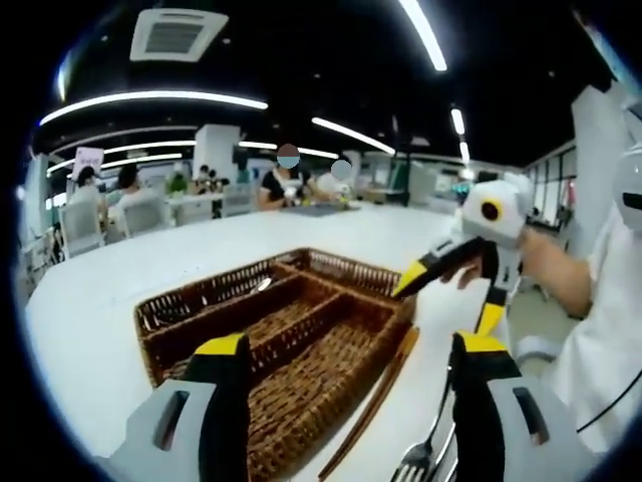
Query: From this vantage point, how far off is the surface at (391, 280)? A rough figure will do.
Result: About 34 cm.
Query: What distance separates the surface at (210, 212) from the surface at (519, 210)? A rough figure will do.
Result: About 277 cm apart.
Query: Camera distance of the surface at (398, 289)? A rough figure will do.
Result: I'd estimate 22 cm.
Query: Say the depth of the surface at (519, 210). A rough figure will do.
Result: Looks like 17 cm.
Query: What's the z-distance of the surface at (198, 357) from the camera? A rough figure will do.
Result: Maybe 7 cm.
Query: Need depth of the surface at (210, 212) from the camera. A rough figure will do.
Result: That's 223 cm.
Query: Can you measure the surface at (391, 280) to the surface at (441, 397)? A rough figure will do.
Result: I'd say 21 cm.
